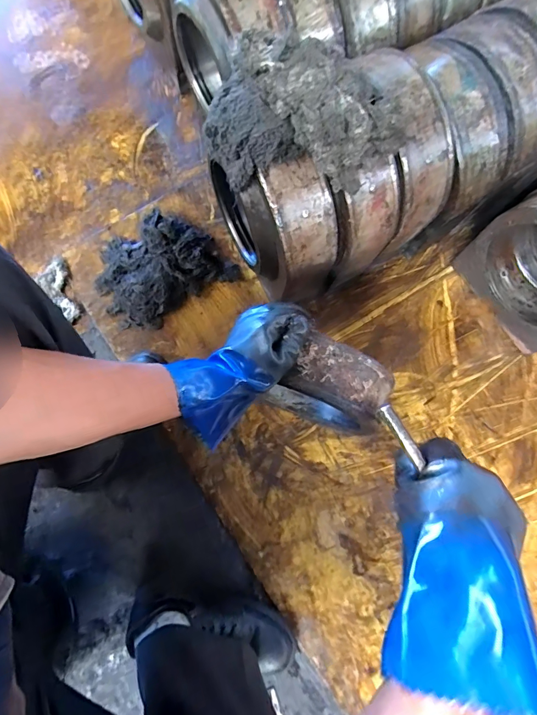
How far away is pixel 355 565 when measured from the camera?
67.8 centimetres

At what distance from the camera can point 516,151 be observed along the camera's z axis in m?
0.603

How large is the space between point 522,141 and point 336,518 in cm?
70.4

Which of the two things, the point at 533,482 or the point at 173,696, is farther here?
the point at 533,482

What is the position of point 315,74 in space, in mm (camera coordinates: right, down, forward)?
(52, -310, 415)

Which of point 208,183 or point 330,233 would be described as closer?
point 330,233

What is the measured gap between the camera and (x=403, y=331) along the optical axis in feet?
2.545

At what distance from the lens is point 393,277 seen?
2.658ft

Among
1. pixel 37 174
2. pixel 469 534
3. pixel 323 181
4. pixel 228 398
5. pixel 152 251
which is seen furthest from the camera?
pixel 37 174

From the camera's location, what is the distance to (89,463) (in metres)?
0.563

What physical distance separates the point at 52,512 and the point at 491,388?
864 mm

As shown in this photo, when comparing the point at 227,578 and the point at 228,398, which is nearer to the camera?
the point at 228,398

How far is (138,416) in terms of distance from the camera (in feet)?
1.214

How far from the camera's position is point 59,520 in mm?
686

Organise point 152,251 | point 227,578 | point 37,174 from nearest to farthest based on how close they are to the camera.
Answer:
1. point 227,578
2. point 152,251
3. point 37,174

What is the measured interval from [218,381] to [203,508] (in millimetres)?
352

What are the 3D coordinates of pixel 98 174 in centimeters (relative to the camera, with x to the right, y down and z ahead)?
(-37.0, -39.9, 82.6)

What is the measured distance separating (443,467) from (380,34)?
72.2 centimetres

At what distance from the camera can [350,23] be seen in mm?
613

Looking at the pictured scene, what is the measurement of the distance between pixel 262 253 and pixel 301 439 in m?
0.352

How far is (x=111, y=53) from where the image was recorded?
3.069 ft

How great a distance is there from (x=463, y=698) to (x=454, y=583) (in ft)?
0.191

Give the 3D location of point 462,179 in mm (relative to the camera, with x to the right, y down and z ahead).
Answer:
(296, -273, 579)
